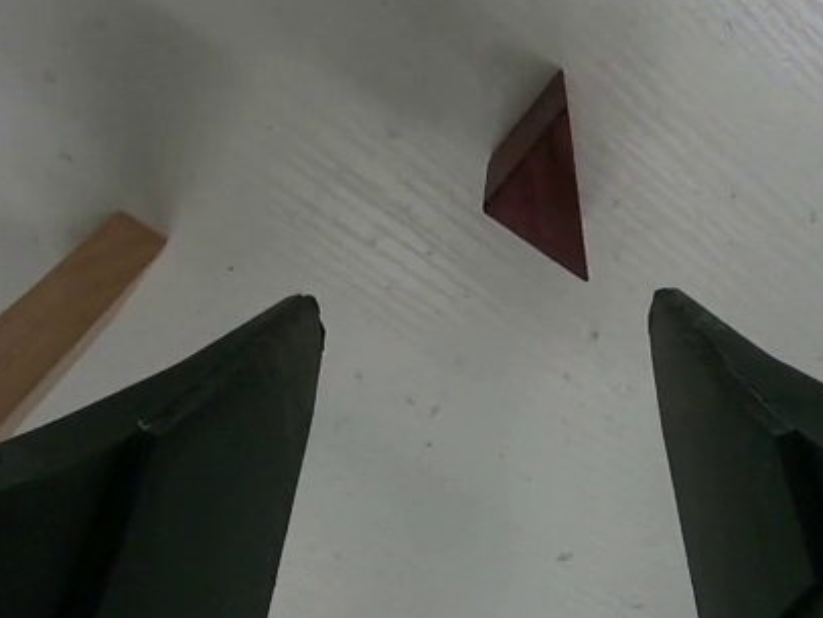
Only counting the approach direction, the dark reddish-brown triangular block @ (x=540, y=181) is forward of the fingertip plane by 30 mm.
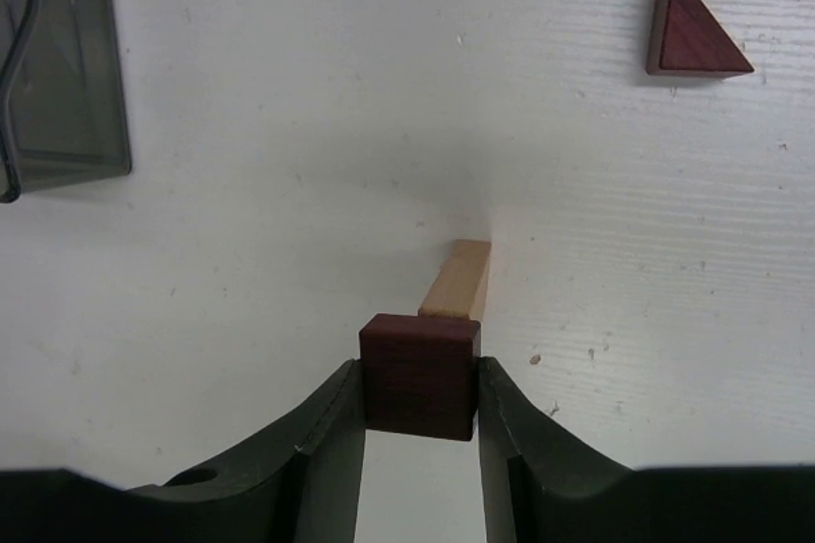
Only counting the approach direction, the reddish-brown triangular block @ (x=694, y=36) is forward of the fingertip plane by 89 mm.
